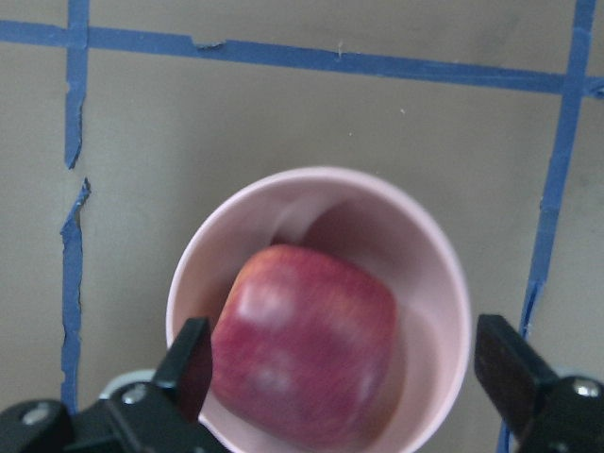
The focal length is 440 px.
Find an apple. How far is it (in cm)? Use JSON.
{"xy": [303, 335], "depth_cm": 16.8}
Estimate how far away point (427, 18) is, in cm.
21.2
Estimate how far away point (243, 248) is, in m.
0.21
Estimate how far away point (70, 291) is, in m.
0.23
